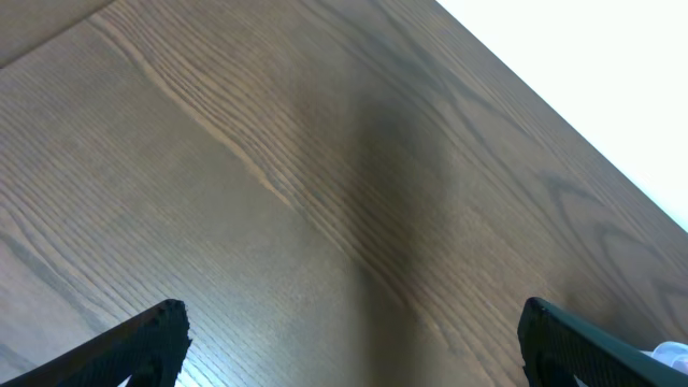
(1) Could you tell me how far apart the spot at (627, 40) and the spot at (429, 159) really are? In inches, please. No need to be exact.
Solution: 10 inches
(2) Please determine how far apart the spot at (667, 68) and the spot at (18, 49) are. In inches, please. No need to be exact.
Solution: 26 inches
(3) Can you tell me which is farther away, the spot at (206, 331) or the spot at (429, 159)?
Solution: the spot at (429, 159)
